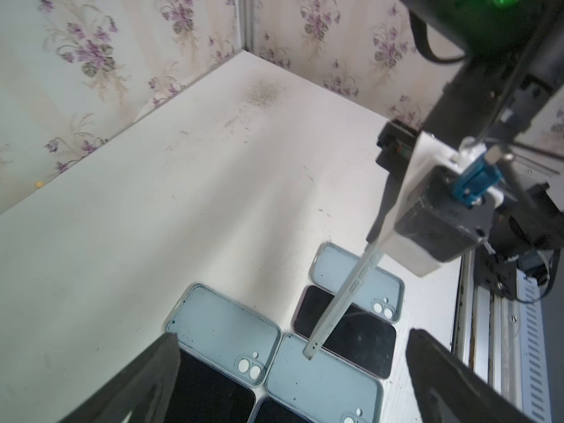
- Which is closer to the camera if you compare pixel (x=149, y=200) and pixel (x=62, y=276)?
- pixel (x=62, y=276)
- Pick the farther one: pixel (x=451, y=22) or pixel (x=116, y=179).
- pixel (x=116, y=179)
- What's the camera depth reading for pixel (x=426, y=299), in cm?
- 38.8 centimetres
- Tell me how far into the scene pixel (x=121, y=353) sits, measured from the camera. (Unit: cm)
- 32.1 centimetres
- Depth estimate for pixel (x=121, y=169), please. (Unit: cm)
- 46.3 centimetres
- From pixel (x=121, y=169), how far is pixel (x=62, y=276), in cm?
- 19.0 centimetres
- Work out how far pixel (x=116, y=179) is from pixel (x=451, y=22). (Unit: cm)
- 51.4 centimetres
